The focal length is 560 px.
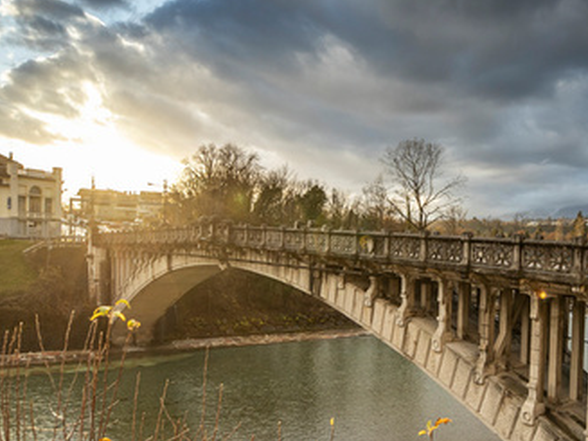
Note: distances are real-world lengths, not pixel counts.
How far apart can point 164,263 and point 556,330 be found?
93.5 feet

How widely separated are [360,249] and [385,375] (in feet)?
55.0

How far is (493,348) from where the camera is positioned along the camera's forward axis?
14.6 metres

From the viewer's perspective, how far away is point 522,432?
12.9 m

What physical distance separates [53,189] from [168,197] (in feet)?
56.2

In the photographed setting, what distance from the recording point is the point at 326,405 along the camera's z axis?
28.3 meters

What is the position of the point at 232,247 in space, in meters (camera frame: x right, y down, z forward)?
(-2.80, 1.43, 29.72)

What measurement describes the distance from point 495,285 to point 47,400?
24788mm

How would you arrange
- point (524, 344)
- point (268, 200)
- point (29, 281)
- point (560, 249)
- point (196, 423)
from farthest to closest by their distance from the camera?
point (268, 200)
point (29, 281)
point (196, 423)
point (524, 344)
point (560, 249)

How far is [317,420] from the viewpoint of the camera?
26182 mm

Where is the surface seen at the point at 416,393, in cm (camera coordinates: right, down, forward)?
(661, 939, 2937)

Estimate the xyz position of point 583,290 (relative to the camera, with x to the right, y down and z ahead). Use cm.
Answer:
(629, 153, 1120)

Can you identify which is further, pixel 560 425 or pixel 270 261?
pixel 270 261

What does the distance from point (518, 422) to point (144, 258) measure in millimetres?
31783

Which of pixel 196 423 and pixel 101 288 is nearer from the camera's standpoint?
pixel 196 423

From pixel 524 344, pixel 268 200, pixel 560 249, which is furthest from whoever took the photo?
pixel 268 200

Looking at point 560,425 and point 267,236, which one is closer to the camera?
point 560,425

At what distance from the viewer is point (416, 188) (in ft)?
120

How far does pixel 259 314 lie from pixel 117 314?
150 ft

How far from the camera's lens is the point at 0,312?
4293 centimetres

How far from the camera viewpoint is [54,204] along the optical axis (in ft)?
263

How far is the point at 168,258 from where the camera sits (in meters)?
37.0

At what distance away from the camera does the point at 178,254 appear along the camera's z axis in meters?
35.7
